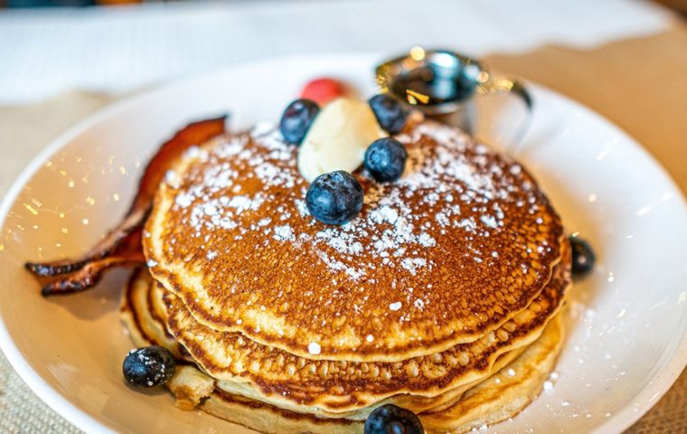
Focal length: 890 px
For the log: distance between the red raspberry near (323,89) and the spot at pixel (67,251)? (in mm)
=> 129 millimeters
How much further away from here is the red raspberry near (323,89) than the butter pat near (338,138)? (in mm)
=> 86 millimeters
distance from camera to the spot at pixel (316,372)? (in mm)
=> 257 millimeters
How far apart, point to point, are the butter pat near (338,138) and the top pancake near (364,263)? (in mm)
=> 48 millimeters
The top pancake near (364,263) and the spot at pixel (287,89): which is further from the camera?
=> the spot at pixel (287,89)
